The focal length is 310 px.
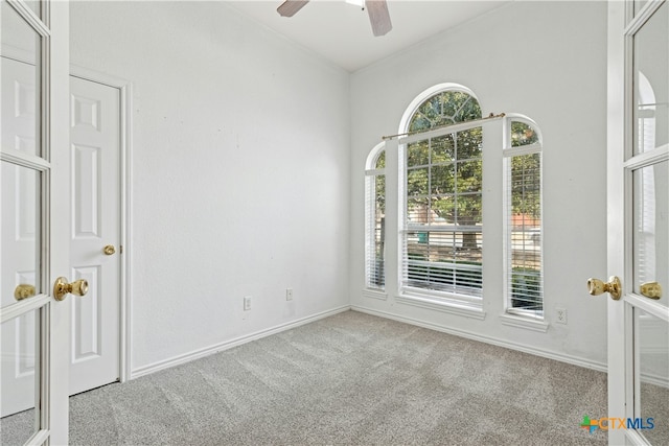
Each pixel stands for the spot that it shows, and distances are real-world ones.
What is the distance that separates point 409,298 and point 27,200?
3.21 metres

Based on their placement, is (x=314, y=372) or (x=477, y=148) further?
(x=477, y=148)

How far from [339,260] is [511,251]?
1862mm

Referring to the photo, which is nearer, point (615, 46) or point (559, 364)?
point (615, 46)

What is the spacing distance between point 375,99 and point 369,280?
85.6 inches

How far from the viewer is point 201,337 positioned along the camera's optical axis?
8.43ft

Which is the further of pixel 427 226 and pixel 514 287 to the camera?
pixel 427 226

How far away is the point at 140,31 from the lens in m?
2.25

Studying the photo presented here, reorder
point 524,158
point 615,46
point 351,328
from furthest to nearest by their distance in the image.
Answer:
point 351,328 > point 524,158 > point 615,46

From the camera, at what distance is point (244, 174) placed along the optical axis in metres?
2.87

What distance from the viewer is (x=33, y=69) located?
73cm

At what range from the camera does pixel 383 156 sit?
150 inches

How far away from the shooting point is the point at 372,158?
151 inches

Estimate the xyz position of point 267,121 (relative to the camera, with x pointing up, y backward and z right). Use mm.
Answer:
(989, -3053, -658)

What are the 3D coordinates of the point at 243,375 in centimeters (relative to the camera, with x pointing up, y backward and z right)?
(-110, -226, -66)

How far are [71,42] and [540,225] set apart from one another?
3.63 meters

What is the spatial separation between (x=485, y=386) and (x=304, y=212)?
225cm

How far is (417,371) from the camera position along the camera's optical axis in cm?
232

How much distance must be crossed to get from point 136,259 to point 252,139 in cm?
141

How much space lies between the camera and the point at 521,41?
8.76 feet

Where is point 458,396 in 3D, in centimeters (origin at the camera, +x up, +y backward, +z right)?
(-110, -199, 79)

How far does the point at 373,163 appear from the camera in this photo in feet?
12.7

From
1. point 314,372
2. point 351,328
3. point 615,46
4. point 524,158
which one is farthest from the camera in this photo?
point 351,328
